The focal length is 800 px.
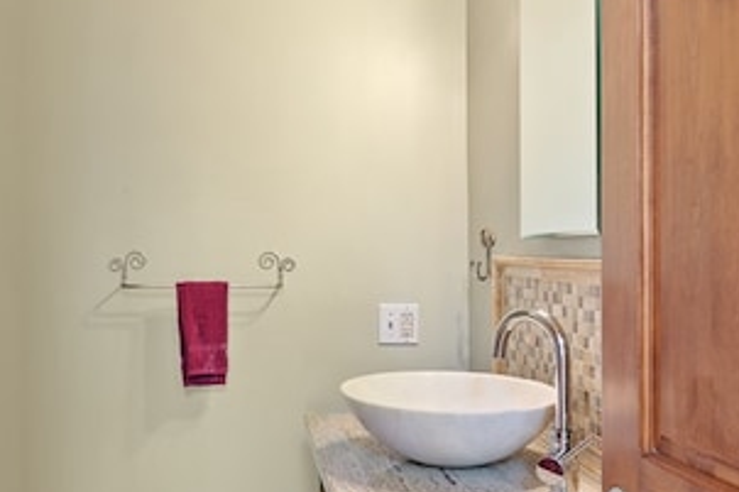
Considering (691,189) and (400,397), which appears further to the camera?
(400,397)

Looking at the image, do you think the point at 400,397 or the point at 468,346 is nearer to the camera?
the point at 400,397

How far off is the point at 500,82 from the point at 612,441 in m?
1.33

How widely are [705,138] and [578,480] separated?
889mm

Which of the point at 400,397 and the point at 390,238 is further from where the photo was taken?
the point at 390,238

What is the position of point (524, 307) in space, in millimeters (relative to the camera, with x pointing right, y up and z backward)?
(369, -149, -2053)

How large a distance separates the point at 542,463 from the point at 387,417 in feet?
0.94

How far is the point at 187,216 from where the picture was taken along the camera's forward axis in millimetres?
2333

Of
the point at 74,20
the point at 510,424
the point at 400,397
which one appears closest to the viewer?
the point at 510,424

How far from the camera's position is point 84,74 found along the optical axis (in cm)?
228

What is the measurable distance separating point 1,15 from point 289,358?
1.34 m

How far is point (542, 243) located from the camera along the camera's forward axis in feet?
6.52

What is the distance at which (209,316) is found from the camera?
88.8 inches

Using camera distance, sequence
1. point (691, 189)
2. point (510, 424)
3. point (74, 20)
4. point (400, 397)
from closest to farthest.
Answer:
point (691, 189) → point (510, 424) → point (400, 397) → point (74, 20)

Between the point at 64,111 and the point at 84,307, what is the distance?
59 centimetres

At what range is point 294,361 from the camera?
7.86 feet

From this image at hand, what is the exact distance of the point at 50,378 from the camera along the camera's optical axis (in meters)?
2.27

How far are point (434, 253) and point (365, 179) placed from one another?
0.99 ft

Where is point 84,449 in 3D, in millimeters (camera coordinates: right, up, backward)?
(-846, -601, -2282)

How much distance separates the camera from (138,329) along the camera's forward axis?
2.32 metres

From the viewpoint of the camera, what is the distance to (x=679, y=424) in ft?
3.08

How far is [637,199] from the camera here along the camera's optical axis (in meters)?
1.00

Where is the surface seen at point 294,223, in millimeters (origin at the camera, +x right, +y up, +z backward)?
(-232, 67, -2388)
